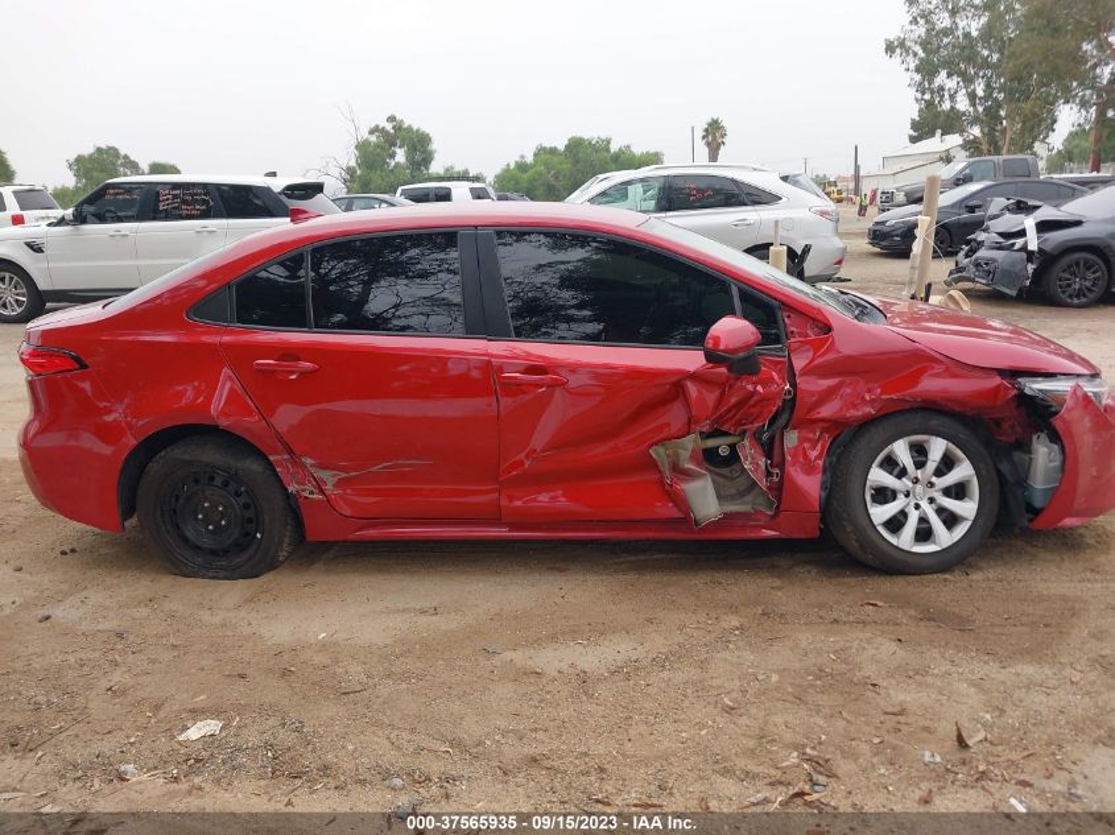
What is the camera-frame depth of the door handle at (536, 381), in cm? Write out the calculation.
Edge pixels: (498, 378), (567, 382)
Physical size across the view ≈ 27.7 cm
Size in the image = √((567 − 498)² + (382 − 378)²) = 69 px
Focal length ≈ 910 px
Distance from the camera = focal length × physical size / size in the image = 910 × 27.7 / 69 = 365.3 cm
